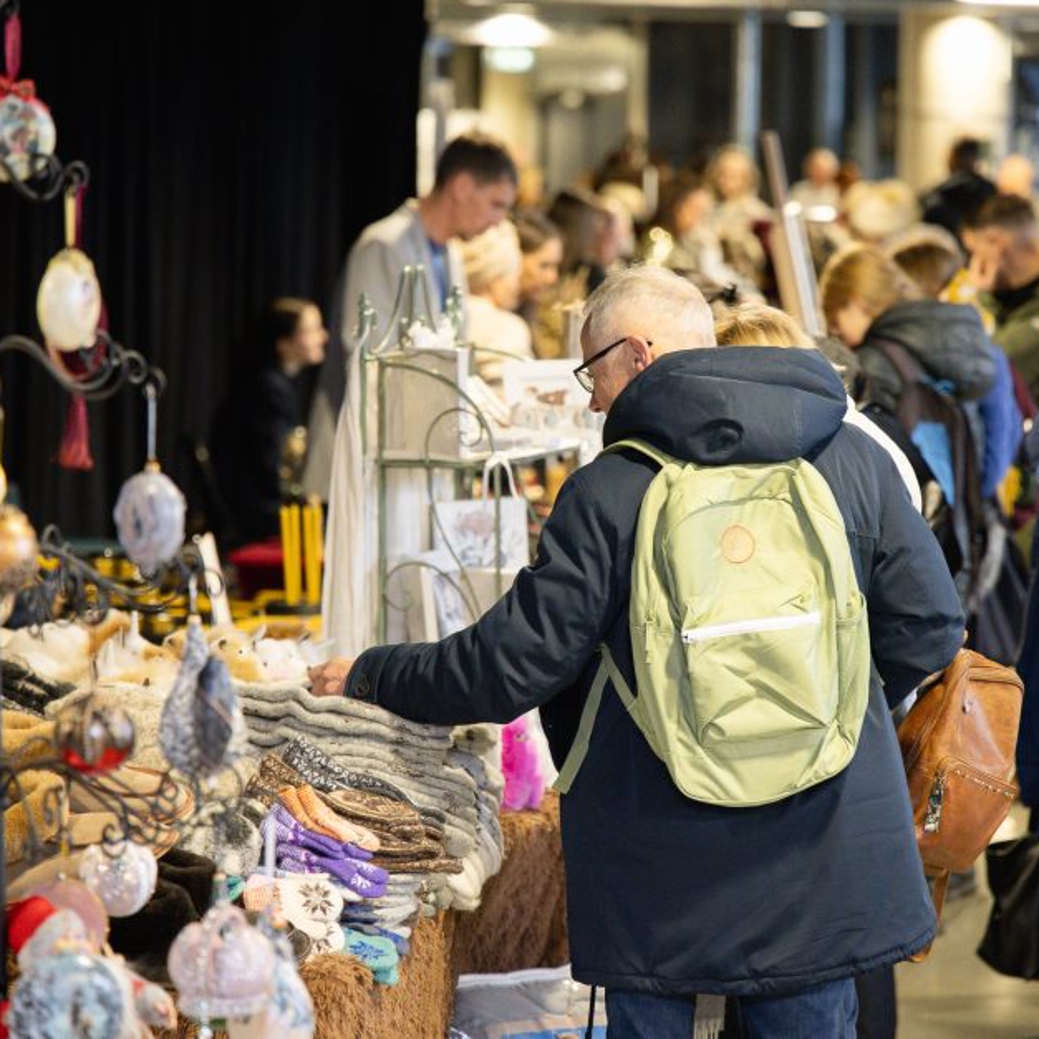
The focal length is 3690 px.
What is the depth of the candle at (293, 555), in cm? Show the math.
Edge pixels: (291, 504), (292, 607)
Real size ≈ 24.0 cm
Apparent size = √((292 - 291)² + (607 - 504)²) = 103 px
Depth = focal length × real size / apparent size = 3690 × 24.0 / 103 = 859.8 cm
